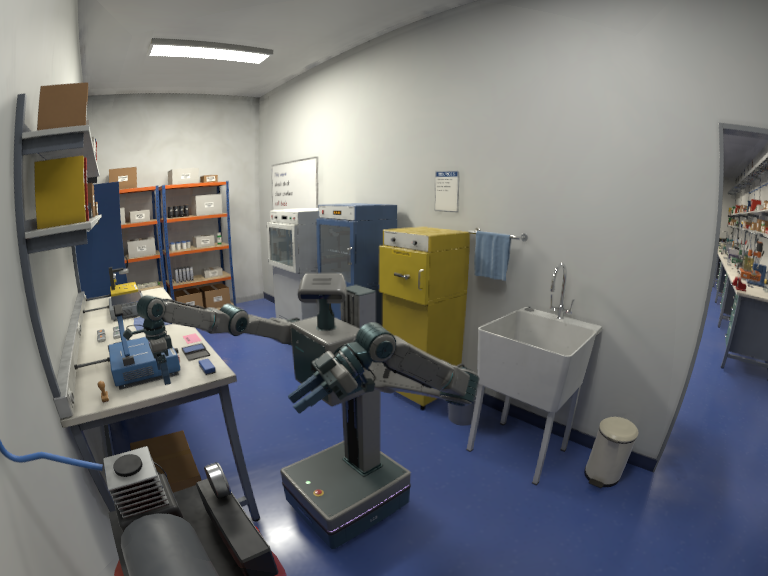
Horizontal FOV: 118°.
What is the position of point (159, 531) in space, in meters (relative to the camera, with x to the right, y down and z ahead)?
(-0.362, 0.392, 0.433)

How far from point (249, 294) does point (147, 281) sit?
1.601 metres

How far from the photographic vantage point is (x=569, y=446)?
215.2cm

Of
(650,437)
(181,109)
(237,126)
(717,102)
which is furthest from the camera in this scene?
(237,126)

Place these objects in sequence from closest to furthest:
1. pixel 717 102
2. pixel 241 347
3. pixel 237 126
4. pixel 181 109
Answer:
pixel 717 102, pixel 241 347, pixel 181 109, pixel 237 126

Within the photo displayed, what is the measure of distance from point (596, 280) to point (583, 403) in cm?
82.0

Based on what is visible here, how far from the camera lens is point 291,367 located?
3.369 metres

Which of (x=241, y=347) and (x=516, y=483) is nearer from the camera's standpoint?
(x=516, y=483)

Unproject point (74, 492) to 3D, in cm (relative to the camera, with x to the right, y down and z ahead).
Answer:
(-99.9, 66.0, 77.6)

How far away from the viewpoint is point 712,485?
1.468 meters

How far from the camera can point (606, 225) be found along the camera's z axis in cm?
187.3

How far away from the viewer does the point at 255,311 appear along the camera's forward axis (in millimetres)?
4965

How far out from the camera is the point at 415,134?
2836 millimetres

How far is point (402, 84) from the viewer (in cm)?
282.9

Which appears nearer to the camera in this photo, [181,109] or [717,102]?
[717,102]

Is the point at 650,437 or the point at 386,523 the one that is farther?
the point at 650,437

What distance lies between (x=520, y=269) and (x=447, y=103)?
1.349 metres

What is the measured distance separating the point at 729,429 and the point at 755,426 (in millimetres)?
343

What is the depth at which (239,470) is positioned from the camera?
1.487 meters

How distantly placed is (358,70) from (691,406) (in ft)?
14.363

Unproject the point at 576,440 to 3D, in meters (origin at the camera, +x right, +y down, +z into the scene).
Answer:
(1.319, 1.045, 2.172)

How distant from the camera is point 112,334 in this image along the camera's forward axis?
1.710 m

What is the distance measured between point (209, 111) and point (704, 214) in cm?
550.3
